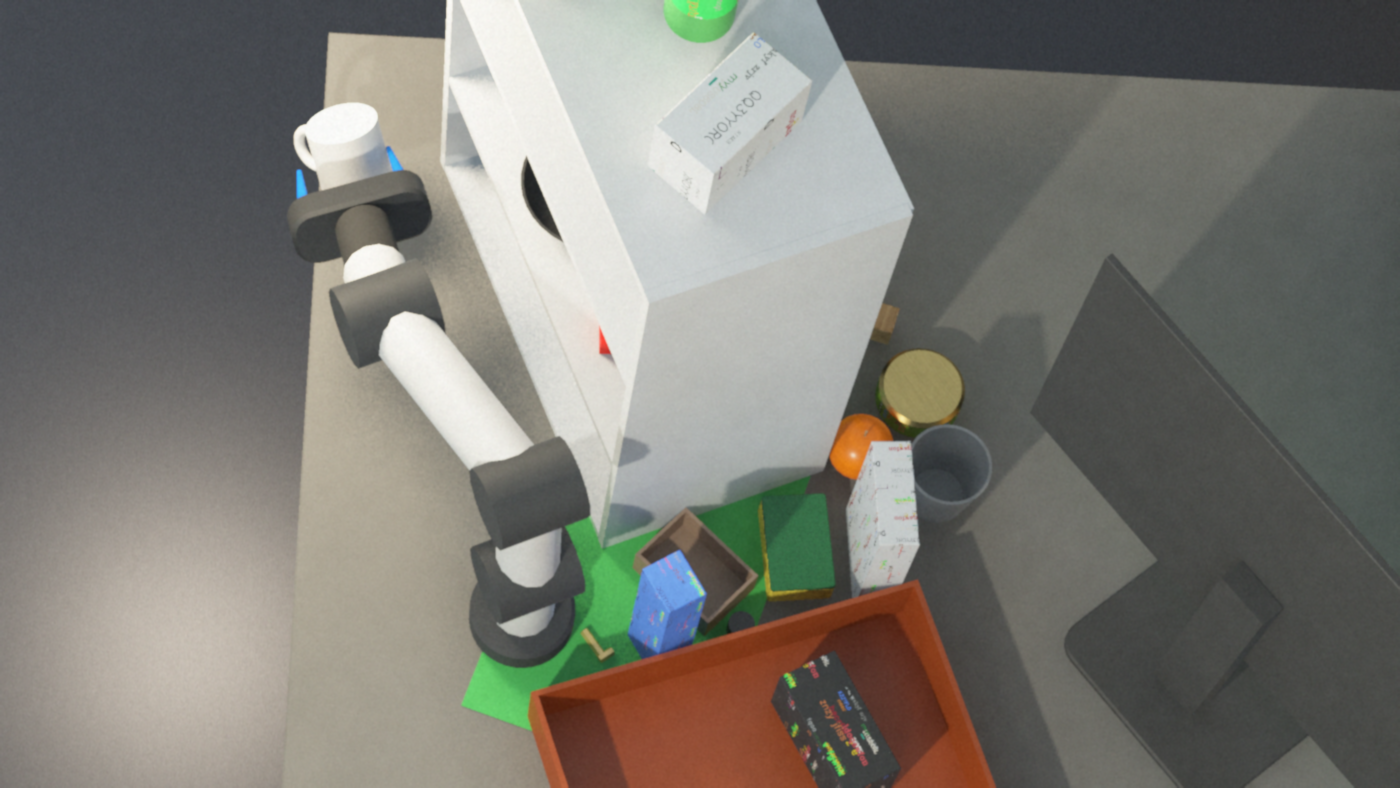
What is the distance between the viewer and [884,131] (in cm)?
330.5

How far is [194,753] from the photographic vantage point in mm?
3613

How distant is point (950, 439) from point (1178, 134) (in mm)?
458

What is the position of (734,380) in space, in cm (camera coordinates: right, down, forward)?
(3.0, -1.2, 281.9)

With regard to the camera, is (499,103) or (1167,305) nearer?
(499,103)

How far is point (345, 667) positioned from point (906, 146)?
79.1 cm

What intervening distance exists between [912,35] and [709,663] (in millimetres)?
1258

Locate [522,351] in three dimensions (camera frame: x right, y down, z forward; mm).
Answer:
(-173, -41, 3159)

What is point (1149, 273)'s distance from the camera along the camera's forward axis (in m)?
3.270

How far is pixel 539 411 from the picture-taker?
3149 mm

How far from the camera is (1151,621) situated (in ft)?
10.213

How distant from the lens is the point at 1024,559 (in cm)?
313.6

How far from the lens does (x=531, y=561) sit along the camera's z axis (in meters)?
2.852

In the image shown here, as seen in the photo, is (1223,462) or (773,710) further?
(773,710)

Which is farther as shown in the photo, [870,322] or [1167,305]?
[1167,305]

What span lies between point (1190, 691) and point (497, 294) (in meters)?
0.774

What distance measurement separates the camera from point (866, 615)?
3071 mm
